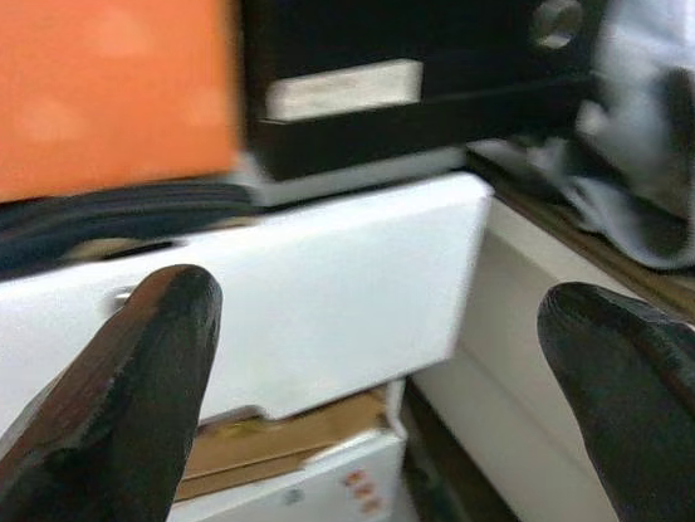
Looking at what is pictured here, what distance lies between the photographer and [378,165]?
0.271 meters

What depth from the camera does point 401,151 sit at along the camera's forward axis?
25.9 centimetres

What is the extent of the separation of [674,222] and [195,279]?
0.881ft

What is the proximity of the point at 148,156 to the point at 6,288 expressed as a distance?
79 mm

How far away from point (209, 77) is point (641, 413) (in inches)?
7.86

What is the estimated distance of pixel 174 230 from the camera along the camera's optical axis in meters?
0.235

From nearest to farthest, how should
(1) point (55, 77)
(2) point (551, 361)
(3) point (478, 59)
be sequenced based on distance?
(2) point (551, 361) → (1) point (55, 77) → (3) point (478, 59)

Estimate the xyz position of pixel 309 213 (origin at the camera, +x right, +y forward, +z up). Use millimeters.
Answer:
(-19, 263, 24)

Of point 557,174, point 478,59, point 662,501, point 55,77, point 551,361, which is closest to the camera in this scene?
point 662,501

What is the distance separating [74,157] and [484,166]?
0.782ft

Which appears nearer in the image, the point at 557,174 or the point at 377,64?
the point at 377,64

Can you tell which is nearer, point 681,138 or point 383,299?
point 681,138

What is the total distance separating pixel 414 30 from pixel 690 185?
15.3 centimetres

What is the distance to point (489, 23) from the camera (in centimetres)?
23.6

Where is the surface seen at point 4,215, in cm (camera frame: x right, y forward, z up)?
(-14.0, 20.8, 1.8)

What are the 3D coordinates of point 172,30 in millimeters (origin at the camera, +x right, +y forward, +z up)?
(-67, 197, 89)

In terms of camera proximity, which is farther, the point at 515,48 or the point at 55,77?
the point at 515,48

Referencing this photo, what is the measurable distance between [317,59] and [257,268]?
103mm

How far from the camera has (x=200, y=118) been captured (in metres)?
0.222

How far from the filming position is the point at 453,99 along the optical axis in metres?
0.253

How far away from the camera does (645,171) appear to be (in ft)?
0.878

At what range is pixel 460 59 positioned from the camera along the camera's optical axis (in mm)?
241

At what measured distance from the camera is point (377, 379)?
0.360 metres
